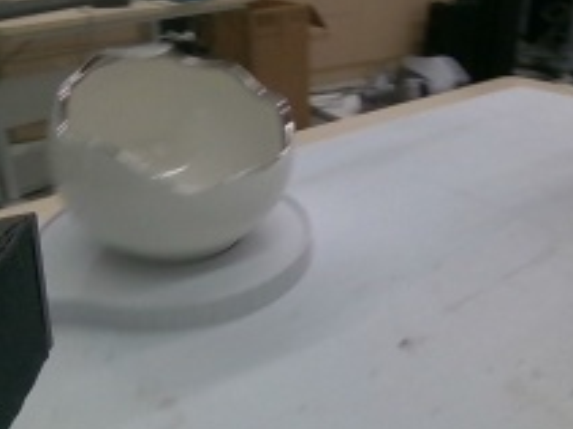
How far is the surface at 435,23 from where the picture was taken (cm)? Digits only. 336.0
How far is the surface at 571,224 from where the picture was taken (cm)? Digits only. 40.2
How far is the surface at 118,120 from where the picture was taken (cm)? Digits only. 34.3
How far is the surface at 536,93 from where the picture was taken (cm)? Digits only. 70.0
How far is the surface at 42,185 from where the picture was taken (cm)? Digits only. 198.9
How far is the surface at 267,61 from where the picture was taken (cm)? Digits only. 234.1
